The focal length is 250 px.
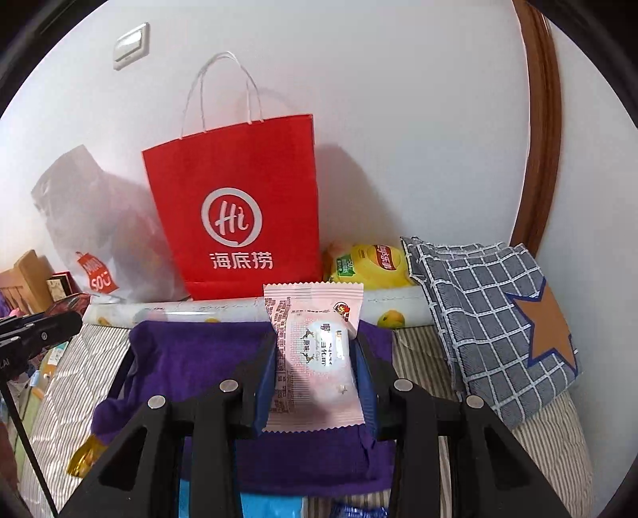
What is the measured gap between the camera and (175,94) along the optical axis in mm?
281

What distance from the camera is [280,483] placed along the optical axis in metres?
0.174

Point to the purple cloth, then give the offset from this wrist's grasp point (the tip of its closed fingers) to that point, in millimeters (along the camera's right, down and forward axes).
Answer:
[191, 359], offset (-173, 78, 170)

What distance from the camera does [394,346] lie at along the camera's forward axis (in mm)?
316

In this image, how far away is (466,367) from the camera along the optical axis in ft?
0.721

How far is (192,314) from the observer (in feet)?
1.043

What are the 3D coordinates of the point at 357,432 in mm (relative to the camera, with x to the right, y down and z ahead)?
(43, 156, 209)

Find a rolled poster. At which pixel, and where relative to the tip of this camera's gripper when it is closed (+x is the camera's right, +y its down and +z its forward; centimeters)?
(199, 311), offset (-16.4, 1.2, 19.1)

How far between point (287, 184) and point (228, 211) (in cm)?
8.6

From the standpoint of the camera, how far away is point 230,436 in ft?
0.193

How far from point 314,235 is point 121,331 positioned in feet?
1.273

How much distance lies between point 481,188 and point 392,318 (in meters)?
0.328

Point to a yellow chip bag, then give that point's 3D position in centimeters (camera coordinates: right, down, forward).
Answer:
(371, 262), at (9.1, -2.3, 38.9)

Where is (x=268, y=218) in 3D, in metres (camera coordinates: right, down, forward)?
(-0.056, -0.073, 0.294)

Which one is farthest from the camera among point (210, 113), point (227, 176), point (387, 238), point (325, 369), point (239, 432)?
point (387, 238)

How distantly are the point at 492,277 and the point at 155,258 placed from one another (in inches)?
22.09

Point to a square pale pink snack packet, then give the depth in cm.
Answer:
[315, 355], 10.7 cm

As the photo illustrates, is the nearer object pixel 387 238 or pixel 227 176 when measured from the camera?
pixel 227 176

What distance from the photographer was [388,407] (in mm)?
70

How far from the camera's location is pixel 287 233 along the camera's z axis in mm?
306

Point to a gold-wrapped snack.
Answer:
(85, 458)

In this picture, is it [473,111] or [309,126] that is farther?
[473,111]
